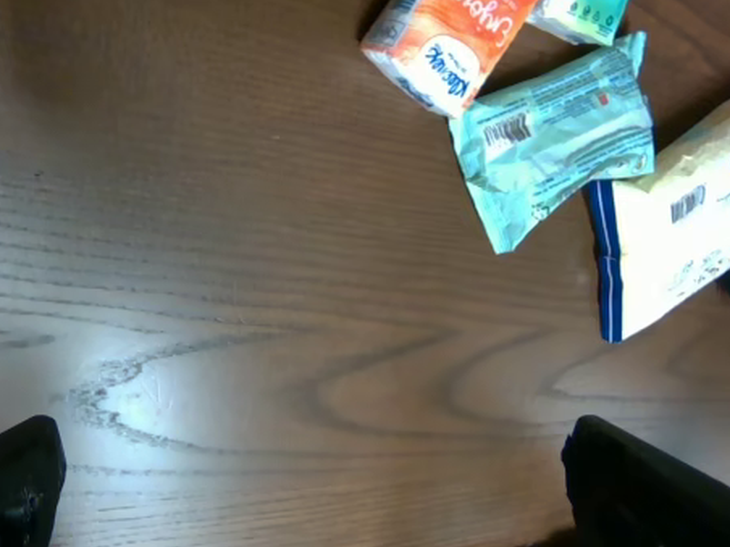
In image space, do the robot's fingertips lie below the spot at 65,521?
No.
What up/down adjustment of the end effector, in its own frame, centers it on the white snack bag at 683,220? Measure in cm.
The gripper's vertical error to the white snack bag at 683,220, expressed in its own frame, is 4.3 cm down.
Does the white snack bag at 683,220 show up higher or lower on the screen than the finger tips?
The white snack bag at 683,220 is higher in the frame.
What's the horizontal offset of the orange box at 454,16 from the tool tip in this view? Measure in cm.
For the orange box at 454,16: 6.1 cm to the right.
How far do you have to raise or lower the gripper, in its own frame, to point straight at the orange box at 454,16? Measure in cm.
The TCP, moving up or down in the gripper frame to center on the orange box at 454,16, needs to go 6.8 cm up.
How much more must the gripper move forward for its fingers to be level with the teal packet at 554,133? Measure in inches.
Approximately 7.5 in.
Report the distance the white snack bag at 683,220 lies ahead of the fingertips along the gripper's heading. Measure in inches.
Still 8.8 in.
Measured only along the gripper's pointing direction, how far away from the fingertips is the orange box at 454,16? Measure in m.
Estimated 0.170 m.
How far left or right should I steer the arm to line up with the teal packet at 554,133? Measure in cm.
Approximately 12.3 cm to the right.
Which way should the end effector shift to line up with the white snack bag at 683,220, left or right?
Right, I think.
